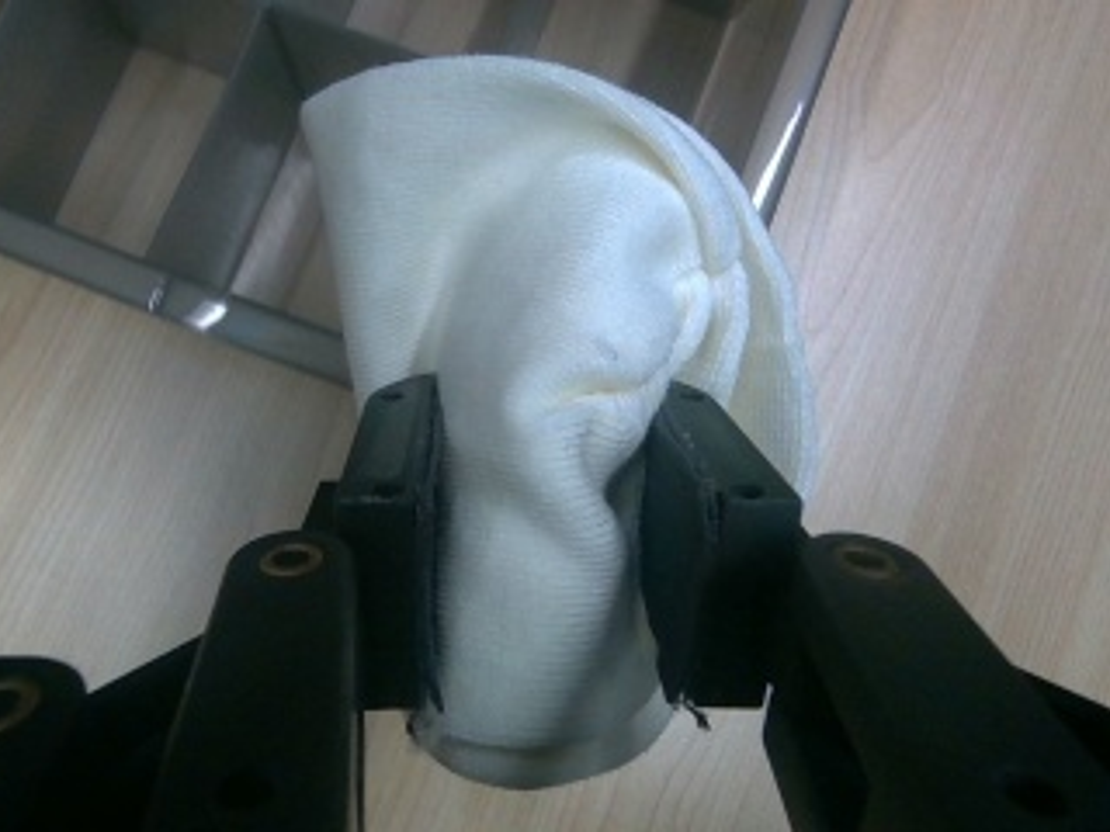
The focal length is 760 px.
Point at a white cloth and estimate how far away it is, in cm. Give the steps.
Location: (563, 275)
Edge pixels: (520, 59), (647, 744)
Size in the image = sqrt((647 - 520)^2 + (744 - 59)^2) = 697 px
Actual size ≈ 9.0 cm
Distance from the camera = focal length * actual size / size in the image = 760 * 9.0 / 697 = 9.8 cm
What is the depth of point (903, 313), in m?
0.23
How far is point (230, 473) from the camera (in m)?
0.22
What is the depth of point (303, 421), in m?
0.22
